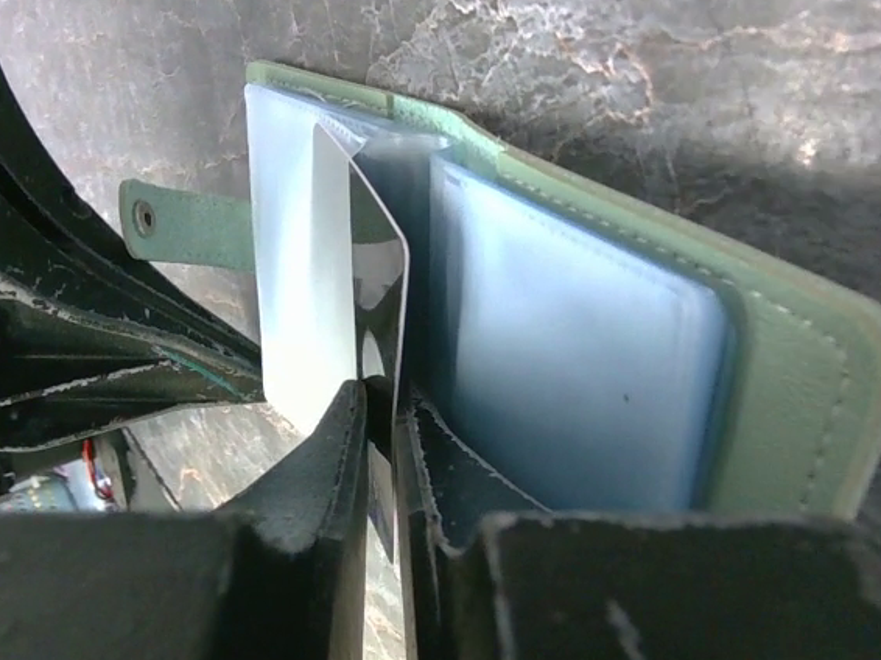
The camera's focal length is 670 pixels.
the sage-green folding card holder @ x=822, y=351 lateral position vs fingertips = Right: 5.1 cm.
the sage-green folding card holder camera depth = 7.6 cm.
